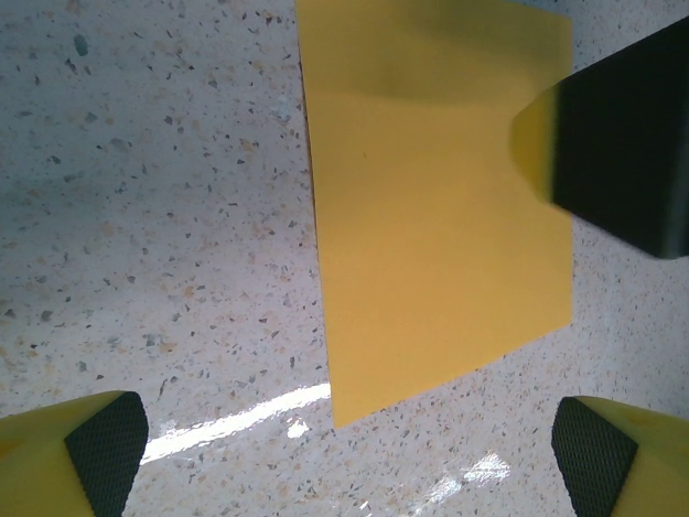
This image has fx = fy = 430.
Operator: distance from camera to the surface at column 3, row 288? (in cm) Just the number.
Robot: 11.6
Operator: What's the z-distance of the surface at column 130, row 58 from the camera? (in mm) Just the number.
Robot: 128
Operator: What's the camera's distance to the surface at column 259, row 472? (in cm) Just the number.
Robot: 16.5
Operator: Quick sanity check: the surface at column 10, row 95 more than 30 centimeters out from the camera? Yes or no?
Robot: no
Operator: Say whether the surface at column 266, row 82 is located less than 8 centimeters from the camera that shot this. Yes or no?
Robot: no
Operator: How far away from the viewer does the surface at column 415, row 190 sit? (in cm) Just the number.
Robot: 19.7
